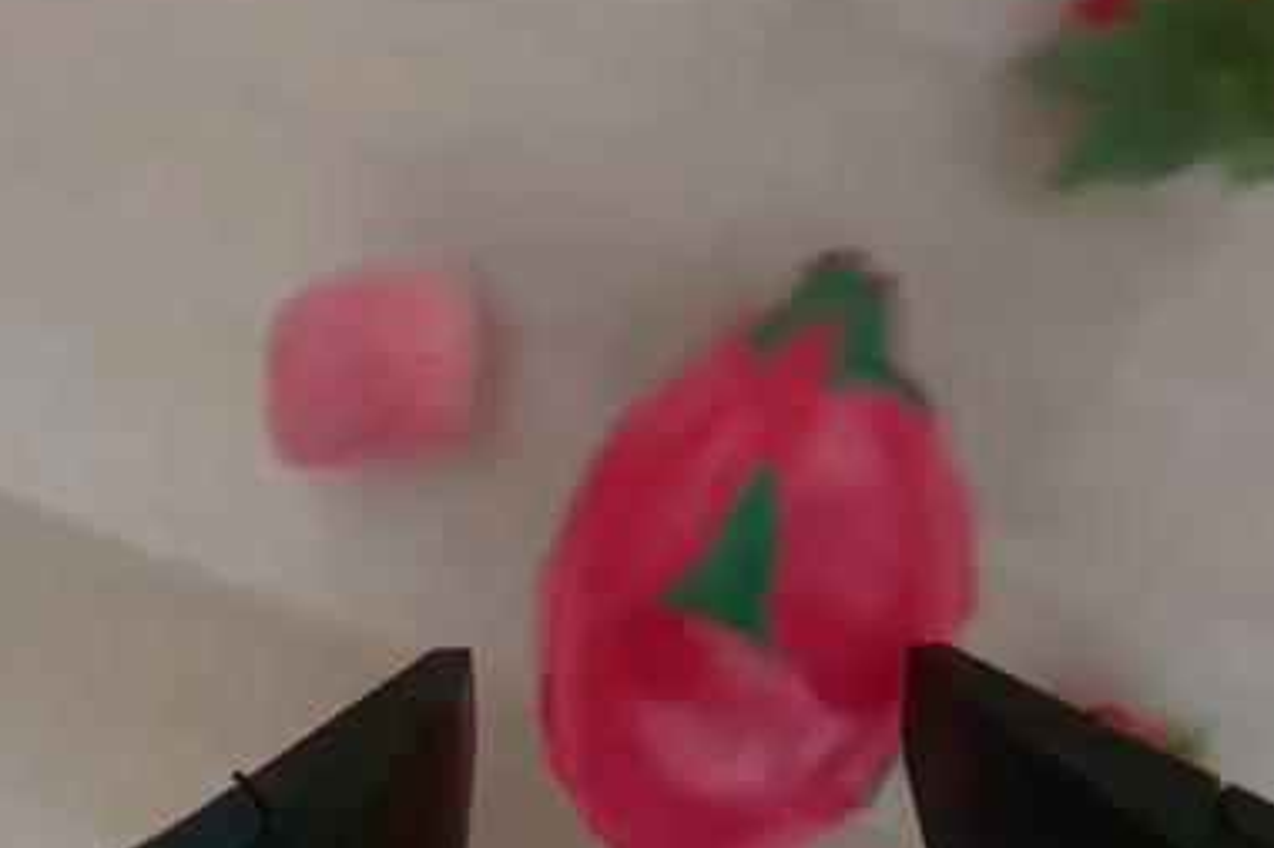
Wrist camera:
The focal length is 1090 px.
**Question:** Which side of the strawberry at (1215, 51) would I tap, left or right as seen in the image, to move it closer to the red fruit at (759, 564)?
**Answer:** Right.

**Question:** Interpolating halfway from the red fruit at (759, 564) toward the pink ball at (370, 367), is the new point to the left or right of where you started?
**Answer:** Left.

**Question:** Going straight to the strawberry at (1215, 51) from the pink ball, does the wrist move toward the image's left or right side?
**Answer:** Right.

